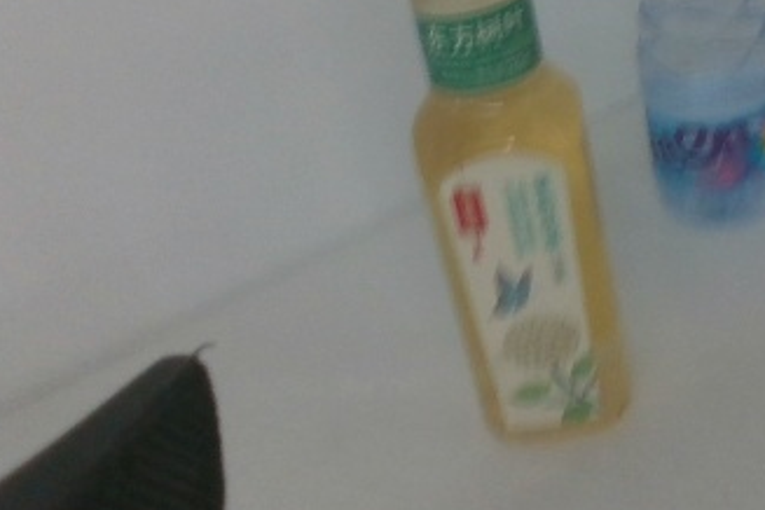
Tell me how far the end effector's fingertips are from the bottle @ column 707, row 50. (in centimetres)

36.9

